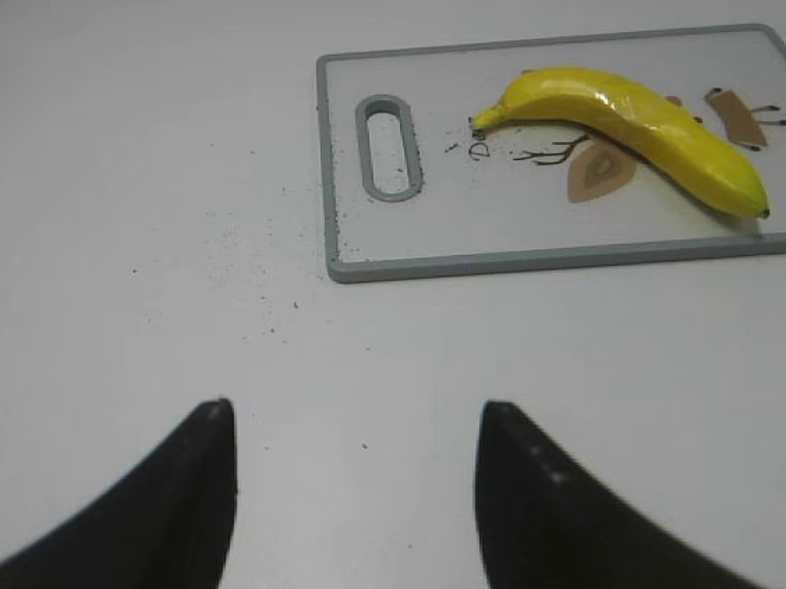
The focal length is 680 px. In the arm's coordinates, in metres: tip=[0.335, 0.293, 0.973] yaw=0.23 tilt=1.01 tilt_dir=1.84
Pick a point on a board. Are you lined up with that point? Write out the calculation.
Board: at (452, 256)
Spot straight below the gripper: below the picture
Error right in the picture ≈ 0.051 m
Error up in the picture ≈ 0.215 m
Picture right, in the arm's axes = (cos(yaw), sin(yaw)) = (cos(0.23), sin(0.23)) = (0.974, 0.228)
Picture up, in the arm's axes = (-sin(yaw), cos(yaw)) = (-0.228, 0.974)
Move = error right · picture right + error up · picture up = 0.051 · (0.974, 0.228) + 0.215 · (-0.228, 0.974) = (0.001, 0.221) m
Goal = tip + move = (0.335, 0.293) + (0.001, 0.221) = (0.336, 0.514) m
Distance to move = √(0.001² + 0.221²) = 0.221 m
Lined up (within 0.02 m)? 0.221 ≥ 0.02, so no
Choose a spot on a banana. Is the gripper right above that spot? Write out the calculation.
Banana: at (633, 126)
Spot straight below the gripper: below the picture
Error right in the picture ≈ 0.171 m
Error up in the picture ≈ 0.295 m
Picture right, in the arm's axes = (cos(yaw), sin(yaw)) = (cos(0.23), sin(0.23)) = (0.974, 0.228)
Picture up, in the arm's axes = (-sin(yaw), cos(yaw)) = (-0.228, 0.974)
Move = error right · picture right + error up · picture up = 0.171 · (0.974, 0.228) + 0.295 · (-0.228, 0.974) = (0.099, 0.326) m
Goal = tip + move = (0.335, 0.293) + (0.099, 0.326) = (0.434, 0.619) m
Distance to move = √(0.099² + 0.326²) = 0.341 m
Lined up (within 0.02 m)? 0.341 ≥ 0.02, so no
